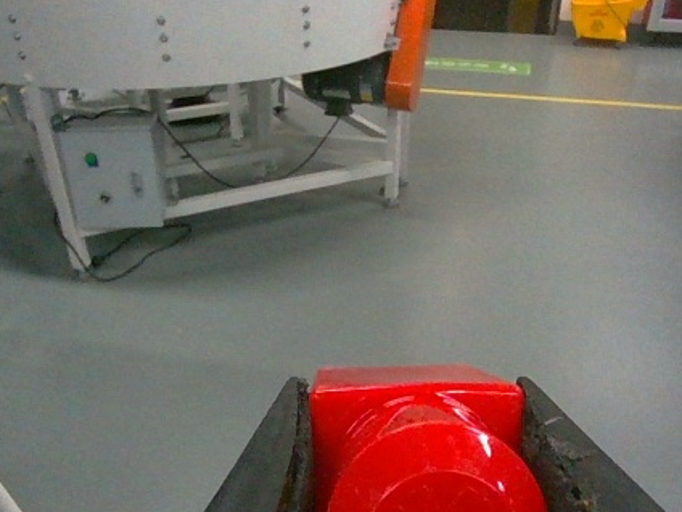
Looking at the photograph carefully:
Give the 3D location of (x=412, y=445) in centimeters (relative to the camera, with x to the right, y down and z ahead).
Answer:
(0.8, 2.2, 7.3)

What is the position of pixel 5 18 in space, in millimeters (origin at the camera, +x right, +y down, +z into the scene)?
(-845, -598, 1646)

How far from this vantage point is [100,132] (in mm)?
1818

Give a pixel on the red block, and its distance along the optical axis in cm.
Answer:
(425,491), 6.9 cm

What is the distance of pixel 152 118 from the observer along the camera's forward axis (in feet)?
6.165

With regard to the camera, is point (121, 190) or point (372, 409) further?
point (121, 190)

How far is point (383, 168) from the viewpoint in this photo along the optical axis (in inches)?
94.17

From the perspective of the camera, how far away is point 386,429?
0.077m

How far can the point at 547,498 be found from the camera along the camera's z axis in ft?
0.248

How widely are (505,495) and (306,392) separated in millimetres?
37

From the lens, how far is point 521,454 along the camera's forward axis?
0.286ft

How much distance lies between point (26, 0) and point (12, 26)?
0.081 meters

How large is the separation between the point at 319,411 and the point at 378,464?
0.74 inches

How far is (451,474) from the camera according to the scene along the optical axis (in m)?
0.069

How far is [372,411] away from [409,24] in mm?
2125

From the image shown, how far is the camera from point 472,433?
0.075m
